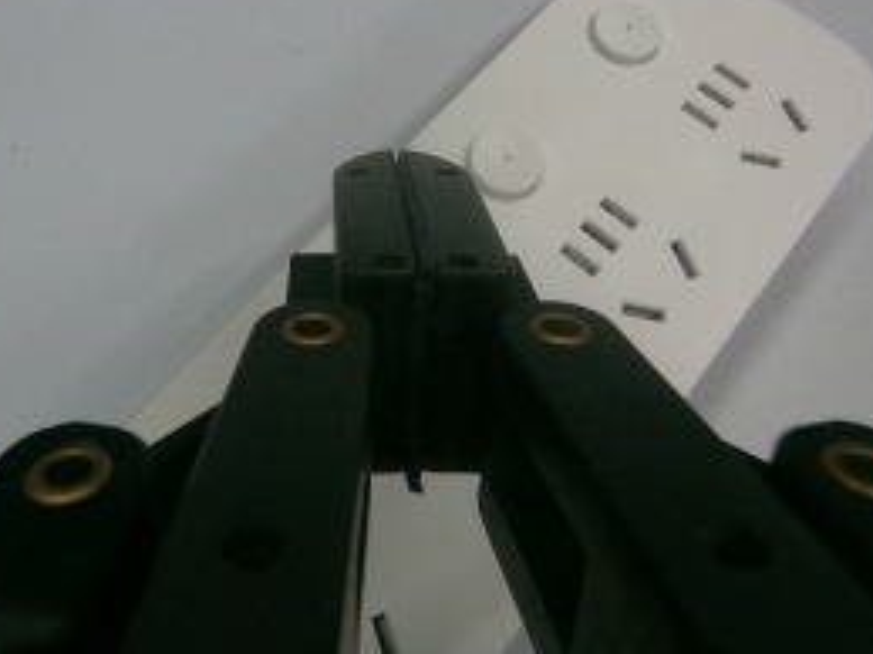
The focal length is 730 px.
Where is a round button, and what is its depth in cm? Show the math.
Position in the image: (625, 28)
Edges: (591, 35), (658, 35)
Apparent size = 658 - 591 = 67 px
True size ≈ 1.5 cm
Depth = focal length × true size / apparent size = 730 × 1.5 / 67 = 16.3 cm
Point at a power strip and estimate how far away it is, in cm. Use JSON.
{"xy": [658, 129], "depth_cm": 14.9}
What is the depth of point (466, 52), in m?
0.191
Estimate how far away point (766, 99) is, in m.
0.152
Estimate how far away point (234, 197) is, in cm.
17.3
